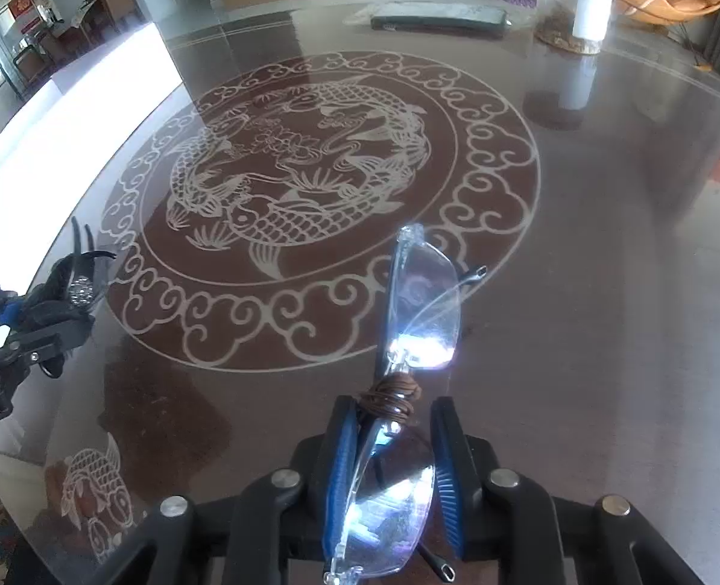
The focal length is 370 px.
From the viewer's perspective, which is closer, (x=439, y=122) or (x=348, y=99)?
(x=439, y=122)

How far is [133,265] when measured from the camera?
23.4 centimetres

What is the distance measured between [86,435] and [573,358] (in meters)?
0.286

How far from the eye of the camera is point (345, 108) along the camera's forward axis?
27.3cm

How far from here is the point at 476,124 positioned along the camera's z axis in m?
0.241

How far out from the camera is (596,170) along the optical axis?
0.205 m

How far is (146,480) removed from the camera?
0.159 meters

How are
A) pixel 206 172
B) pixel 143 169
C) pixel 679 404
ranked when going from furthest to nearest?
pixel 143 169 → pixel 206 172 → pixel 679 404

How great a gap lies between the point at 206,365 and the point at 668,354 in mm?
246

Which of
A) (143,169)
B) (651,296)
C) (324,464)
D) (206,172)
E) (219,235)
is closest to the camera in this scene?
(324,464)

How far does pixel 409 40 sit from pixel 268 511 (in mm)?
417

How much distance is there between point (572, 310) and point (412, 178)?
0.123 m

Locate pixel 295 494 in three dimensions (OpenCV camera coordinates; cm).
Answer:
(-1.4, 4.2, 7.0)

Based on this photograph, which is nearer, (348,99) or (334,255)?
(334,255)

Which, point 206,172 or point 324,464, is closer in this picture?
point 324,464

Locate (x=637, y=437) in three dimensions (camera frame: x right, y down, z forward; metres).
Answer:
(0.128, 0.066, 0.127)

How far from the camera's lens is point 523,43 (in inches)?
12.04

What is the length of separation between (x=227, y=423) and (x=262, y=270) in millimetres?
86

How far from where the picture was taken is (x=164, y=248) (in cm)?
23.5

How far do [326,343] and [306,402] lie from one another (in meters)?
0.030

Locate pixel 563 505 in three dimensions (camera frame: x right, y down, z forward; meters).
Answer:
(0.044, 0.047, 0.063)

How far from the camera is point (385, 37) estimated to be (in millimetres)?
340

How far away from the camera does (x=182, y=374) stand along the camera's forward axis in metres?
0.185
